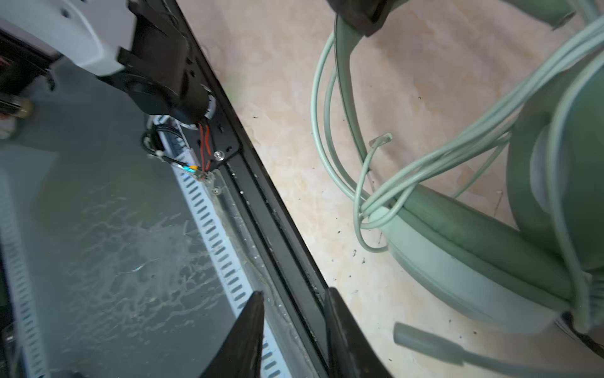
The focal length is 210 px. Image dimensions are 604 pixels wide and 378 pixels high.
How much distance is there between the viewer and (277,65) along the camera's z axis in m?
0.340

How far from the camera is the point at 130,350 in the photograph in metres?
0.318

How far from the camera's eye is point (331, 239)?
0.939 feet

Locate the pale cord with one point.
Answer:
(464, 144)

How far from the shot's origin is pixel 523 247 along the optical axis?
10.5cm

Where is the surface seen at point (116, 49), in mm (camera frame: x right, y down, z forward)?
(-157, -107, 188)

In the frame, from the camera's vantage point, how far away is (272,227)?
30.4cm

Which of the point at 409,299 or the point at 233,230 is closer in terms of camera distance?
the point at 409,299

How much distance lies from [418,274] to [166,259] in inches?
13.38

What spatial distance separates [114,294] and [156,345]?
0.104 meters

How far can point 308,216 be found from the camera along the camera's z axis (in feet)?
0.973

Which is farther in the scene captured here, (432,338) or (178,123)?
(178,123)

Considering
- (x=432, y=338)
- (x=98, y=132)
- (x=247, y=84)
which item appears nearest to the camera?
(x=432, y=338)

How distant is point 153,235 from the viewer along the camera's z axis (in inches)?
13.23

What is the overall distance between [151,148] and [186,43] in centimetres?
17.8

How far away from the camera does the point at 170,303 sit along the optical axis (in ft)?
1.032

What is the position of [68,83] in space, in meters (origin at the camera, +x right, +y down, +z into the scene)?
(-0.450, -0.177, 0.423)

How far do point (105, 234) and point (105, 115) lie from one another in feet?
0.669
